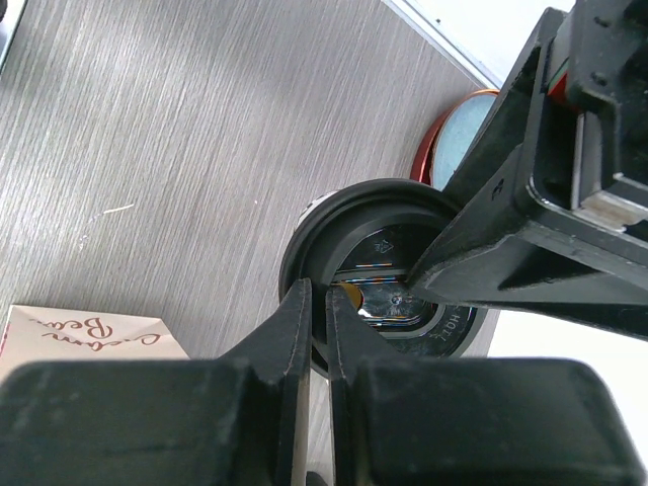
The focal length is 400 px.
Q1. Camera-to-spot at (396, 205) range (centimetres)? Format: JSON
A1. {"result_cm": 14.5}

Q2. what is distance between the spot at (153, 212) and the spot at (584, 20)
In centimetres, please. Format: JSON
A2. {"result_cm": 33.9}

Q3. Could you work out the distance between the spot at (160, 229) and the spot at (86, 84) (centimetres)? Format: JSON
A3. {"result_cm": 12.8}

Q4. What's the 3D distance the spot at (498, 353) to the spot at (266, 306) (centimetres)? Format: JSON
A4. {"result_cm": 46.5}

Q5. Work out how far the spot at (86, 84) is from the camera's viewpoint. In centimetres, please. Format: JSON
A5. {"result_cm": 30.9}

